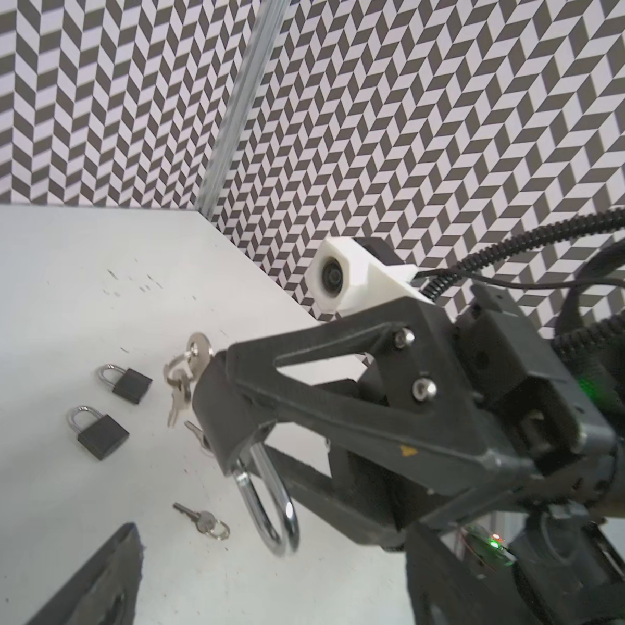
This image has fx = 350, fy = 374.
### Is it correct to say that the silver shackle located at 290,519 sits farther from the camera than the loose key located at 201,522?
No

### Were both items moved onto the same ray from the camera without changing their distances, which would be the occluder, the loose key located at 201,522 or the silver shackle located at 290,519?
The silver shackle

